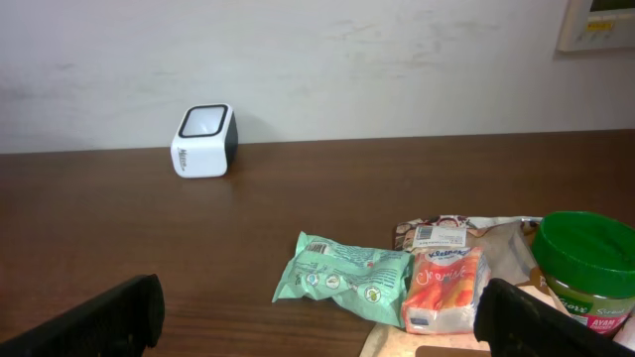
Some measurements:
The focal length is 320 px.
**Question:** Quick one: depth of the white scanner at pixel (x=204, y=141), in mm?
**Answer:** Estimated at 504 mm.

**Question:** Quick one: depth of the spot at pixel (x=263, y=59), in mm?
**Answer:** Estimated at 562 mm.

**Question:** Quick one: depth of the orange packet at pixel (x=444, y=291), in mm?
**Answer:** Estimated at 225 mm.

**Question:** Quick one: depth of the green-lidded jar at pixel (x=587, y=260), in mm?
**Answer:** Estimated at 207 mm.

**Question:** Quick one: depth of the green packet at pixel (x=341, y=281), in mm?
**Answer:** Estimated at 263 mm.

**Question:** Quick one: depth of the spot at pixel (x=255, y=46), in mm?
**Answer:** Estimated at 553 mm.

